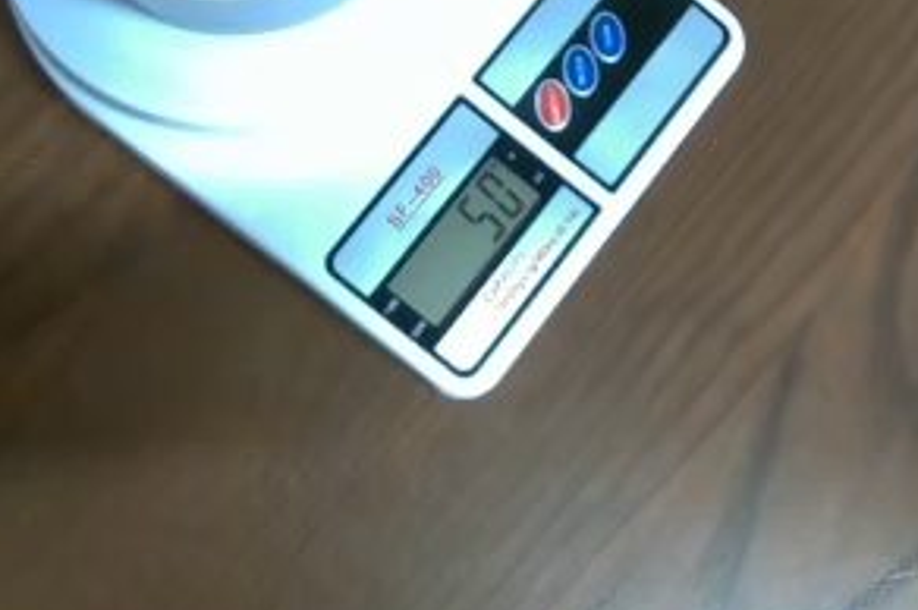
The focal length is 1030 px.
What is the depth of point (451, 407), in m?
0.314
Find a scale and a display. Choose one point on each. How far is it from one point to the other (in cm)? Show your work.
Scale: pixel (422, 139), depth ≈ 30.7 cm
Display: pixel (479, 224), depth ≈ 30.7 cm
Difference across the image ≈ 3.1 cm
Depth difference = 30.7 - 30.7 = 0.0 cm
Distance = √(difference across the image² + depth difference²) = √(3.1² + 0.0²) = 3.1 cm
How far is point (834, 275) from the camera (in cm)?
32.7
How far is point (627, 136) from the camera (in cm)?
31.6
